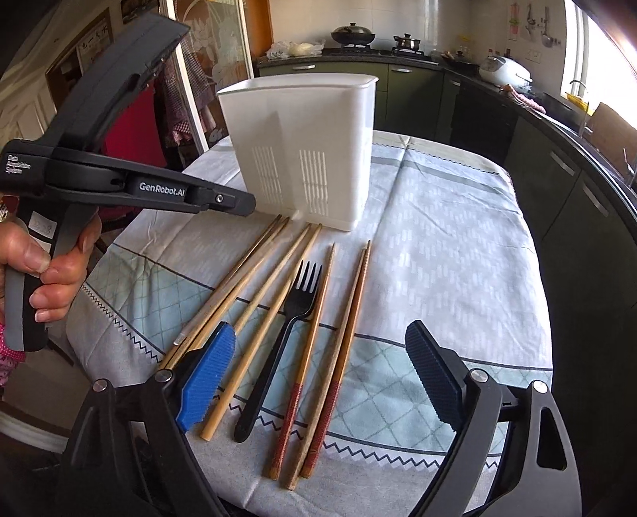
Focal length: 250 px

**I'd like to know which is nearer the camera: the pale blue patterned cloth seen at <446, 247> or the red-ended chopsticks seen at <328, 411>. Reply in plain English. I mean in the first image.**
Should be the red-ended chopsticks.

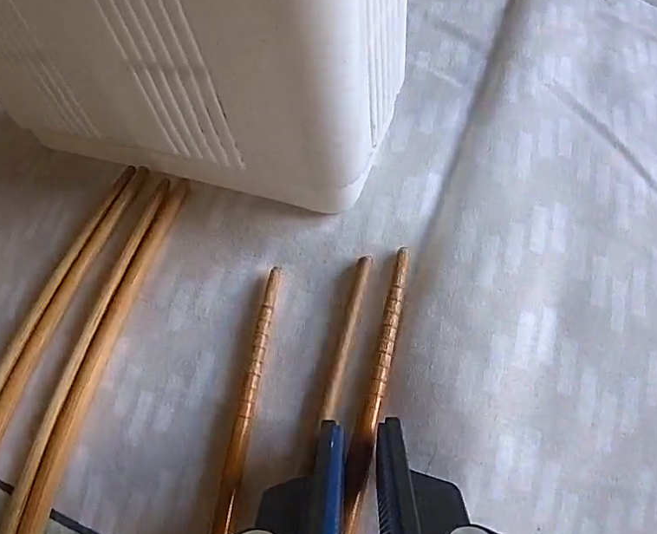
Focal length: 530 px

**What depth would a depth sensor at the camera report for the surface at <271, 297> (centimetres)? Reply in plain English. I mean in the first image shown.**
Maybe 22.4 centimetres.

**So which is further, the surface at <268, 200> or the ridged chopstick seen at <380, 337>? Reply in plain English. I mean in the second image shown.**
It would be the surface at <268, 200>.

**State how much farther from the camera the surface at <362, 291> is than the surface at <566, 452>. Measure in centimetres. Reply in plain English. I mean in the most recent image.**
The surface at <362, 291> is farther by 2.5 centimetres.

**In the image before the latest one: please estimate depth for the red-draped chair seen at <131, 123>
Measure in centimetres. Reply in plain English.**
Maybe 71.5 centimetres.

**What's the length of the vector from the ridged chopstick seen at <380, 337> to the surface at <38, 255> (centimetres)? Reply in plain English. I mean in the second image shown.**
Approximately 12.0 centimetres.

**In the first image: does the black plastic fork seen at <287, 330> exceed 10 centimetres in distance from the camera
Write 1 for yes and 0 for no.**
1

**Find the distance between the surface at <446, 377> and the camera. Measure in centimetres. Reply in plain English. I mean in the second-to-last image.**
The camera is 7.4 centimetres from the surface at <446, 377>.

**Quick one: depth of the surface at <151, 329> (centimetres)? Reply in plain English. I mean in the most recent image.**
Looks like 14.9 centimetres.

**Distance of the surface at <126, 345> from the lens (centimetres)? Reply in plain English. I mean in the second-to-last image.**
Somewhere near 19.4 centimetres.

